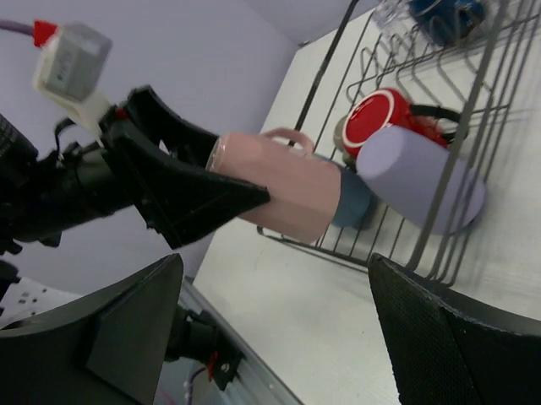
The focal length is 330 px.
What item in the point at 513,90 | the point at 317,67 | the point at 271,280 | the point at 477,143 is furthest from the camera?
the point at 317,67

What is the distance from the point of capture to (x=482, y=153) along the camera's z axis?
322 mm

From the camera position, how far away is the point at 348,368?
380 millimetres

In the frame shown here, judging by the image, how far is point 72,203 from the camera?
25.5 cm

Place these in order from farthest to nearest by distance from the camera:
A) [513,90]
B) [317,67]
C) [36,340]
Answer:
[317,67], [513,90], [36,340]

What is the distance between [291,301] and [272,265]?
0.10 metres

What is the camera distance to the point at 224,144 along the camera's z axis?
272 mm

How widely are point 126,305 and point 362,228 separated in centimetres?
38.6

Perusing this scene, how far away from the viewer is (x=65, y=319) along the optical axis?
75 mm

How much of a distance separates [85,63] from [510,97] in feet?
1.28

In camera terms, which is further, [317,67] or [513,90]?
[317,67]

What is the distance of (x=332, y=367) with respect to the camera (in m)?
0.40

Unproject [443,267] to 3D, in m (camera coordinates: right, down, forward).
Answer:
(0.168, 0.060, 0.335)

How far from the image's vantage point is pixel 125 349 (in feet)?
0.31

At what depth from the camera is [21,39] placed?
2.178ft

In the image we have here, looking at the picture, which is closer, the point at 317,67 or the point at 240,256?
the point at 240,256

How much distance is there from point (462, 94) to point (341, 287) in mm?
284

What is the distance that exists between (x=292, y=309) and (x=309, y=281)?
1.98 inches

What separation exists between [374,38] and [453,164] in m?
0.47

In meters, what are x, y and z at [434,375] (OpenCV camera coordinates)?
(0.044, 0.047, 0.092)

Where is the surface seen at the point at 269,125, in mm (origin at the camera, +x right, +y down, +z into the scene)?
(-21, -214, 862)

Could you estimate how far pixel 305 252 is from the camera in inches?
20.82

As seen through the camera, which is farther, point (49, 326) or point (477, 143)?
point (477, 143)
